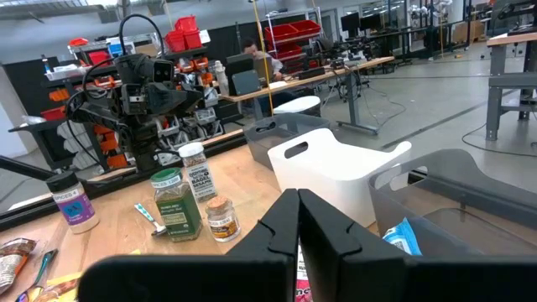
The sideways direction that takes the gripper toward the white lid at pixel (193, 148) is left.
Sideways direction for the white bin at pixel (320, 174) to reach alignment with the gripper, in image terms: left.
